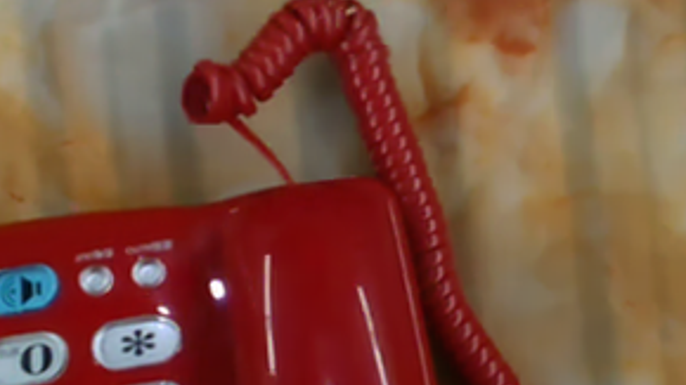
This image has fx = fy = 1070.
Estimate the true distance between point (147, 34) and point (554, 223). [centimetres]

Approximately 13.5 cm

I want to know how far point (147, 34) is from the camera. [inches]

Approximately 12.9 in

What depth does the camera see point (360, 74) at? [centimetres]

Approximately 31.3 cm

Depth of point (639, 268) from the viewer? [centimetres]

Approximately 32.0 cm

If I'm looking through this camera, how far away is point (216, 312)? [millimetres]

Approximately 287 mm

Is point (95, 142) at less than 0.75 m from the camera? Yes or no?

Yes

